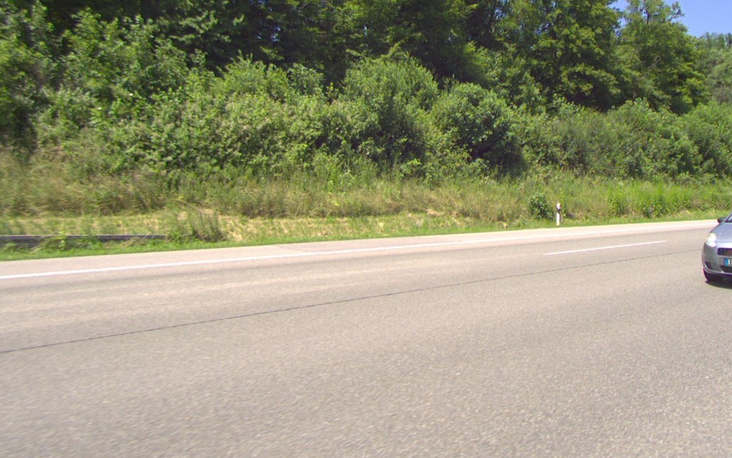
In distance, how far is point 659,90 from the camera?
71473mm

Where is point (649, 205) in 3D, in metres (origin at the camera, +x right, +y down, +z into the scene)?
(17.74, -1.39, 34.49)

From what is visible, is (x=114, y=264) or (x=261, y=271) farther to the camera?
(x=114, y=264)

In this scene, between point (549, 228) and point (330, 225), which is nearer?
point (330, 225)

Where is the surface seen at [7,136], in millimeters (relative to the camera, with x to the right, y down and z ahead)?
(-11017, -2759, 18225)

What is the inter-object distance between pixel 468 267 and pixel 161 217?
10.8 m

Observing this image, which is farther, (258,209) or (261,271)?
(258,209)

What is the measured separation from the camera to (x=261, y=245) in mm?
16622

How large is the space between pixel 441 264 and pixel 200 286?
4.77 m

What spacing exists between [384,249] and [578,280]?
21.0 feet

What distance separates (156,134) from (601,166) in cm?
2788

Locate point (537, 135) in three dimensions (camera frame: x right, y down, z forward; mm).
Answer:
(10499, -5496, 33849)

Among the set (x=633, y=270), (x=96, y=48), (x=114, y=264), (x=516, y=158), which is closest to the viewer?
(x=633, y=270)

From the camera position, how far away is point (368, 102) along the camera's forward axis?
2659 cm

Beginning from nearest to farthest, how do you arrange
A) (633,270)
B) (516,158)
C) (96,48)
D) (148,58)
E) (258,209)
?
(633,270) → (258,209) → (96,48) → (148,58) → (516,158)

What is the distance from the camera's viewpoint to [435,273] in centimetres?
1055

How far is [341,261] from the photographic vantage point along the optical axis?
12594 millimetres

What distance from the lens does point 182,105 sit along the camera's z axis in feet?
75.4

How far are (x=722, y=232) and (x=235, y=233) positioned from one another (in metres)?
14.4

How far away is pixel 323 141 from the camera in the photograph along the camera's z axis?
967 inches

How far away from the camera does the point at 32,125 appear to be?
18.6 meters

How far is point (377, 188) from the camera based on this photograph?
24.3 m

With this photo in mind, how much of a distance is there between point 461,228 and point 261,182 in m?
8.37
